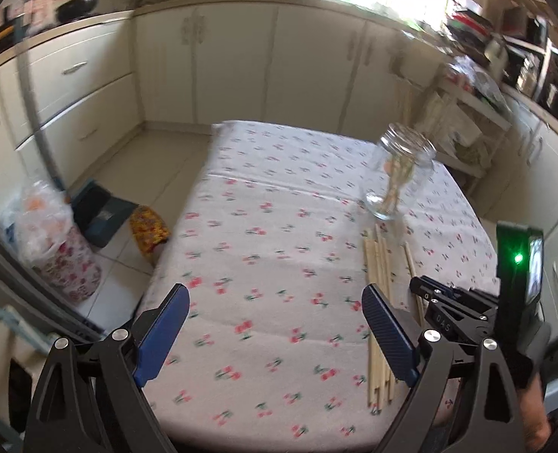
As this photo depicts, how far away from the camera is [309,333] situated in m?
0.194

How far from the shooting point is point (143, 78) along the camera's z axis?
0.929 m

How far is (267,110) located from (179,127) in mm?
523

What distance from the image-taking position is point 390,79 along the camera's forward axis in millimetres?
785

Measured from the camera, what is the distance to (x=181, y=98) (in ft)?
3.355

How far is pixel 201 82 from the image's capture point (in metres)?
0.949

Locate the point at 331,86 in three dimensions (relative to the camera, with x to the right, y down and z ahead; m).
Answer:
(0.235, -0.614, 0.886)

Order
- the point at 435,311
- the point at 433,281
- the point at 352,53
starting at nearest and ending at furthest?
1. the point at 435,311
2. the point at 433,281
3. the point at 352,53

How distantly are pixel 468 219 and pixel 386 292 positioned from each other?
0.285 metres

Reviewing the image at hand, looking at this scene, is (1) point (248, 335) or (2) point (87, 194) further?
(2) point (87, 194)

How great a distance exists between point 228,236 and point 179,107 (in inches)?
45.07

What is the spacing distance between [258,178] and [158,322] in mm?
274

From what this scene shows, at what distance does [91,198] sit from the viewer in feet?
1.936

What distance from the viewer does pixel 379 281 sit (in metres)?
0.241

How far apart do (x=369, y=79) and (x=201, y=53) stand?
0.772 metres

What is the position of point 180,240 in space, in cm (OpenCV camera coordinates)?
(-10.6, 1.5, 23.9)

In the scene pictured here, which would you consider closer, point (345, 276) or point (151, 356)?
point (151, 356)

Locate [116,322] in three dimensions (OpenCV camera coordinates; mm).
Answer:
(-481, 288, 532)

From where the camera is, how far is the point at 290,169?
0.355 meters

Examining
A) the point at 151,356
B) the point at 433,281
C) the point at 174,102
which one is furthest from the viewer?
the point at 174,102

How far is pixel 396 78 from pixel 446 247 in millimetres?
865

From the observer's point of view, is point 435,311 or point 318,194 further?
point 318,194

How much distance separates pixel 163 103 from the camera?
1.053 meters
